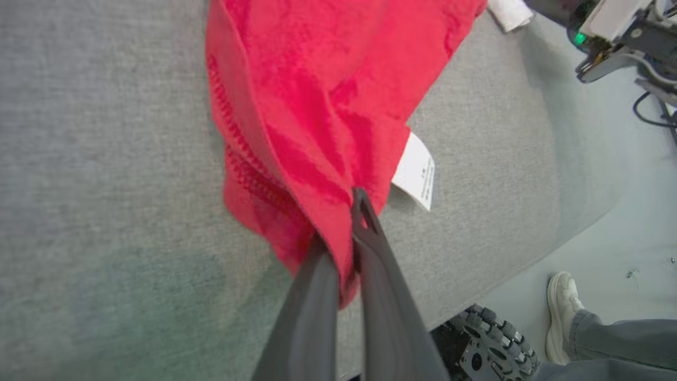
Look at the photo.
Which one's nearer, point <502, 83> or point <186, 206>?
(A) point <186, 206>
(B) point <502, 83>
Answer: A
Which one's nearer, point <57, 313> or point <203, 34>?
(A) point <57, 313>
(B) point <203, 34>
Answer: A
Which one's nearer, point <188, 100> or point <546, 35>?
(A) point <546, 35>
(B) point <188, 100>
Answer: B
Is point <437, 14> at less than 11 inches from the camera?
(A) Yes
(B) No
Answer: A
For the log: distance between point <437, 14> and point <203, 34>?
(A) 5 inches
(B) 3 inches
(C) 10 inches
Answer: A
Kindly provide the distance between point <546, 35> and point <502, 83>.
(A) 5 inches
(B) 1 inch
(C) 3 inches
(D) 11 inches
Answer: A
